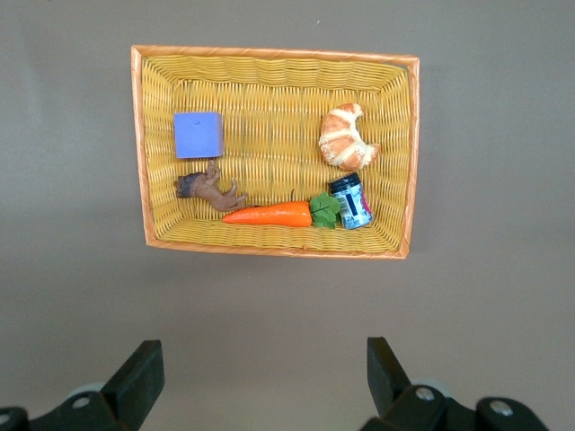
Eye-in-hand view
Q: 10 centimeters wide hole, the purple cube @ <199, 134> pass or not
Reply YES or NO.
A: YES
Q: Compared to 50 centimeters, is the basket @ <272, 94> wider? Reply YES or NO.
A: NO
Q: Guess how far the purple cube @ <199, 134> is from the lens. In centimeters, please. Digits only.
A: 49
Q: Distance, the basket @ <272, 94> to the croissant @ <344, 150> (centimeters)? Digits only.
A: 14
